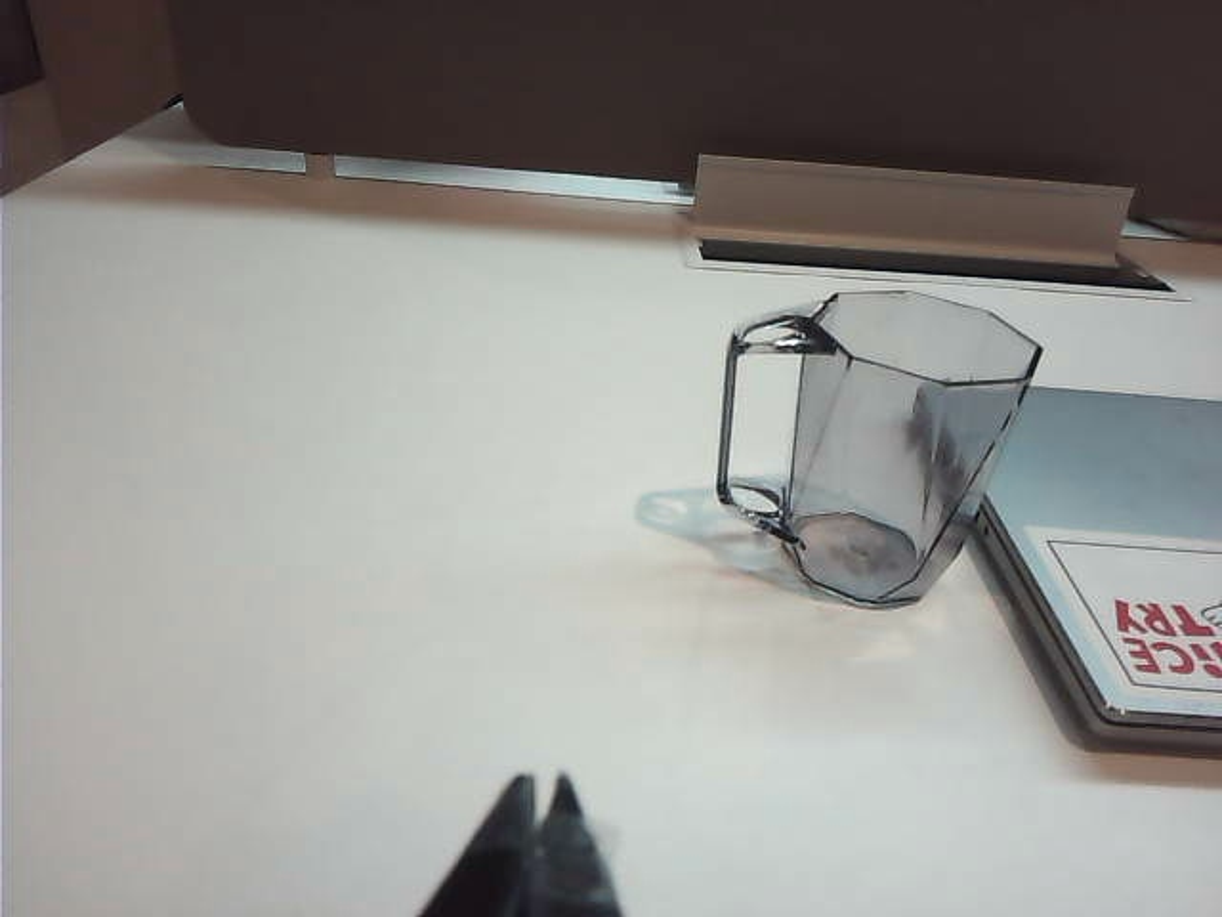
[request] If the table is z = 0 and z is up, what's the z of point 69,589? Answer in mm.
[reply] Its height is 0 mm.
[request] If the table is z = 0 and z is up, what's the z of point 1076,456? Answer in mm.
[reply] It's 21 mm up.
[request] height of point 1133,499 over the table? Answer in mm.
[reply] It's 22 mm up.
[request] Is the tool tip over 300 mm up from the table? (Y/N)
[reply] N
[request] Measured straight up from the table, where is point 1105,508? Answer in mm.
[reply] It's 21 mm up.
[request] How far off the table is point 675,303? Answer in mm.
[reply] Its height is 0 mm.
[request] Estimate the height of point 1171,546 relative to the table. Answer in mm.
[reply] Its height is 21 mm.
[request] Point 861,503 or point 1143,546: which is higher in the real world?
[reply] Point 861,503 is higher.
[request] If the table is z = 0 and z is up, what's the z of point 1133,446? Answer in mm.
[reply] Its height is 21 mm.
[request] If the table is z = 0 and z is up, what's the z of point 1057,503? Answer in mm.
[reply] It's 22 mm up.
